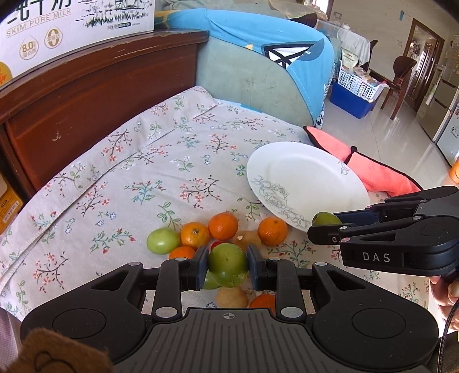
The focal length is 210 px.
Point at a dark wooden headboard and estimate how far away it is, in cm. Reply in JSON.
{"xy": [66, 105], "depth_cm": 20.7}
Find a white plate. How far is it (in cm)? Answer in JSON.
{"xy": [297, 180], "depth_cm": 32.2}
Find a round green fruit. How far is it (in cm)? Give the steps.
Location: (163, 240)
Edge pixels: (159, 228), (167, 253)
Apparent span = sqrt((167 - 159)^2 + (253 - 228)^2) = 26 px
Real span ≈ 2.7 cm
Depth = focal length * real span / apparent span = 210 * 2.7 / 26 = 21.8 cm
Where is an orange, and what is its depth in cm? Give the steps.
Location: (223, 224)
Edge pixels: (208, 230), (237, 223)
Apparent span = sqrt((237 - 208)^2 + (230 - 223)^2) = 30 px
Real span ≈ 3.2 cm
Depth = focal length * real span / apparent span = 210 * 3.2 / 30 = 22.4 cm
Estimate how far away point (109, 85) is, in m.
0.262
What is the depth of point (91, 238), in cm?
21.4
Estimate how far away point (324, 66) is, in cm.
36.8
